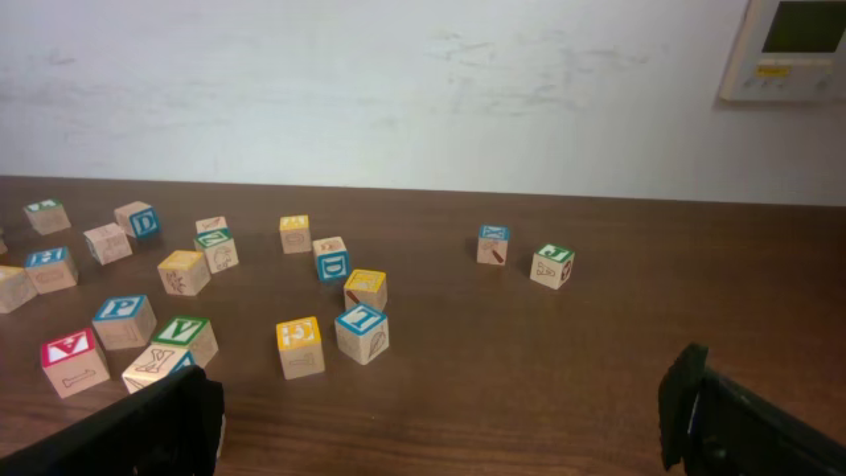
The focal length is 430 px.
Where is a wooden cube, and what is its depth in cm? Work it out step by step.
Position in the image: (74, 368)
Edges: (63, 337), (84, 389)
Apparent size = sqrt((84 - 63)**2 + (389 - 337)**2) = 56 px
True size ~ 4.1 cm
Distance from the camera = focal length * true size / apparent size = 430 * 4.1 / 56 = 31.5 cm
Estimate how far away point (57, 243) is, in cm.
49.6
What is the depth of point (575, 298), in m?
0.412
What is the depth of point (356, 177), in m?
0.642
